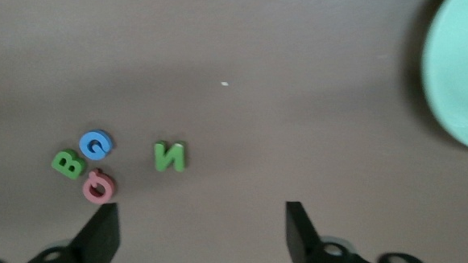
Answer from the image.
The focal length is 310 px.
remaining stroke from the jaw tips to the small green letter at (x=175, y=155) (millimeters): 166
the green plate at (x=450, y=51) left/right of gripper: right
TCP to the green plate at (x=450, y=51) along tool axis (millimeters): 143
the small green letter at (x=175, y=155) horizontal side vs hand: left
wrist image vertical delta from the gripper's centerline to the green plate at (x=450, y=51) (millimeters): up by 87
